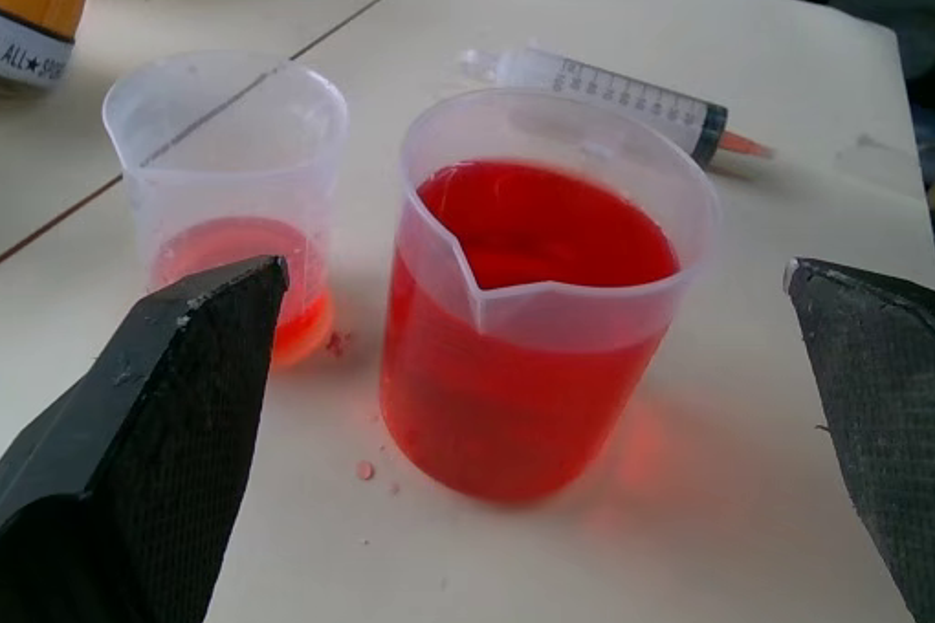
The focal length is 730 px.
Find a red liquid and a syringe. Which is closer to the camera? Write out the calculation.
Red liquid: at (497, 418), depth ≈ 20.6 cm
Syringe: at (693, 123), depth ≈ 40.1 cm
Compare the depths: 20.6 < 40.1
Closer to the camera: red liquid
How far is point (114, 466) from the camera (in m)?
0.058
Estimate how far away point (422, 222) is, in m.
0.182
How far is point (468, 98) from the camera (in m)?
0.227
